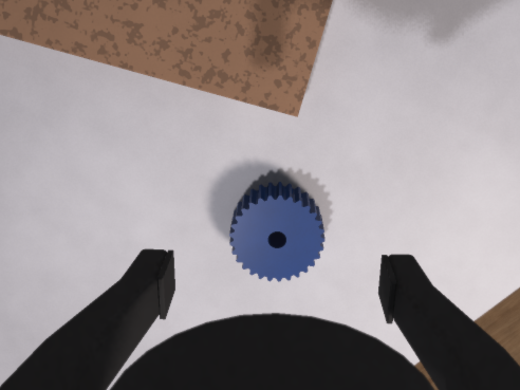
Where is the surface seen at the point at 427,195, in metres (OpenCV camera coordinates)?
(0.091, 0.000, 0.320)

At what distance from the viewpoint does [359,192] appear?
320 mm

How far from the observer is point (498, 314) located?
1.367 metres

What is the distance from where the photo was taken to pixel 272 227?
0.307m

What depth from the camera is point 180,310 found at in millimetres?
349

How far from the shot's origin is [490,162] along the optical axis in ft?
1.024

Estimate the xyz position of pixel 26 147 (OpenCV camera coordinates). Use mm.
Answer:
(-121, -25, 315)

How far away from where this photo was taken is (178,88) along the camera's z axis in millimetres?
302

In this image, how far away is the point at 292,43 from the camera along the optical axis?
271 millimetres

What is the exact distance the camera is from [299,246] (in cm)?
31.1

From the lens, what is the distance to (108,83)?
0.302m

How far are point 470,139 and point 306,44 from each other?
0.104 meters

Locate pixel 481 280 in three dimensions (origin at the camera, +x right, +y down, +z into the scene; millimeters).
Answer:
(127, 49, 338)
